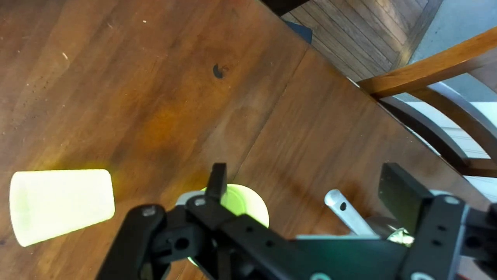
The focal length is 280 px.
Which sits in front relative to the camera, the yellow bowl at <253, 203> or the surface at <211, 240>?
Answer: surface at <211, 240>
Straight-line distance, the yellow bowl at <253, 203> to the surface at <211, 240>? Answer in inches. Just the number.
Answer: 11.8
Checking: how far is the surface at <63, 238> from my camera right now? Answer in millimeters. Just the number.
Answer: 348
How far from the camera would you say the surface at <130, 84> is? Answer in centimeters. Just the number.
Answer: 35.4
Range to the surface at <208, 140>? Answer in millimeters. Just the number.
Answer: 397
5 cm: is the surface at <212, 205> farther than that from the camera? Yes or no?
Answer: Yes
